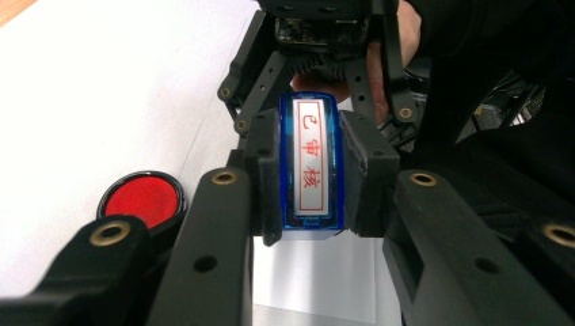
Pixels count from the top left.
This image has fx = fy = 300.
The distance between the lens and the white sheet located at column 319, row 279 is 9.0 inches.
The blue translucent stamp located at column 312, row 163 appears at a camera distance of 4.2 inches.
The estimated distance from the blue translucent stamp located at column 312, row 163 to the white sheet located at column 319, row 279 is 6.0 inches.
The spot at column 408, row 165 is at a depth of 12.9 inches.
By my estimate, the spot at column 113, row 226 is 2.5 inches from the camera.
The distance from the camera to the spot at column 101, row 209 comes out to 9.2 inches.
